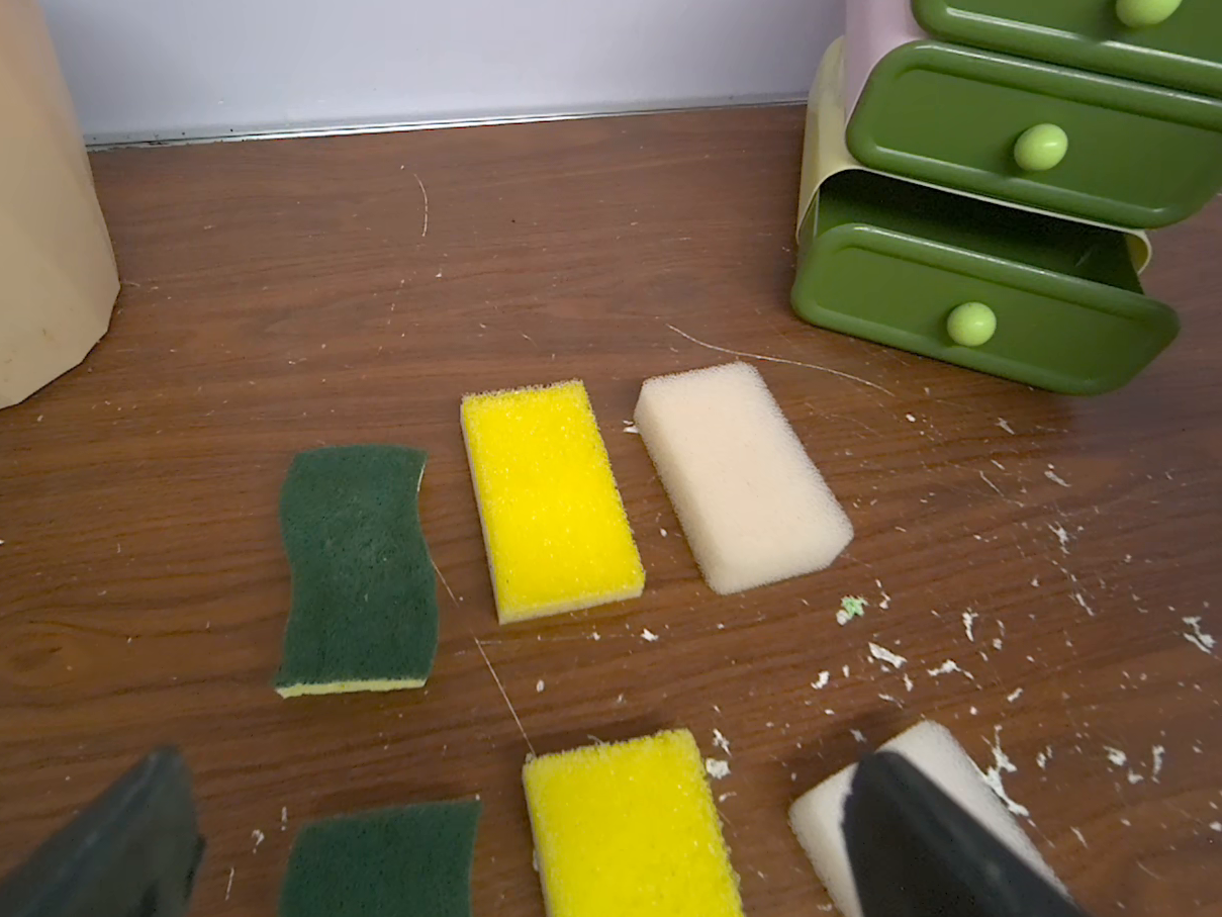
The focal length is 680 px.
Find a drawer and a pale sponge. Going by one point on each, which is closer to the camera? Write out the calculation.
Drawer: at (909, 254), depth ≈ 39.6 cm
Pale sponge: at (767, 528), depth ≈ 33.2 cm
Comparison: 33.2 < 39.6
Closer: pale sponge
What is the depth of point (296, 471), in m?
0.337
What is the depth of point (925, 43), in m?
0.365
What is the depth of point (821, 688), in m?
0.311
